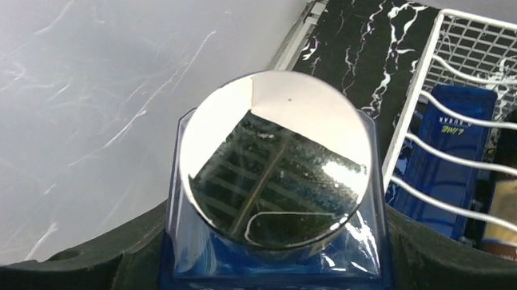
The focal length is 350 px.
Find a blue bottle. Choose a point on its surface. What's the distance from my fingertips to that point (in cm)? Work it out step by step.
Where the fingertips would meet: at (277, 192), depth: about 14.9 cm
Blue bottle: at (283, 269), depth: about 8.5 cm
Ahead = object depth - fingertip depth = 8.5 - 14.9 = -6.4 cm
Right of the fingertips: about 0.2 cm
Down from the fingertips: about 1.2 cm
Straight-line distance = sqrt(ahead^2 + right^2 + down^2) = sqrt((-6.4)^2 + 0.2^2 + 1.2^2) = 6.5 cm
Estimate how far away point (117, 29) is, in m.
0.257
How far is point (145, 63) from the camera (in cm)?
29.7
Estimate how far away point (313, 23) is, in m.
0.501
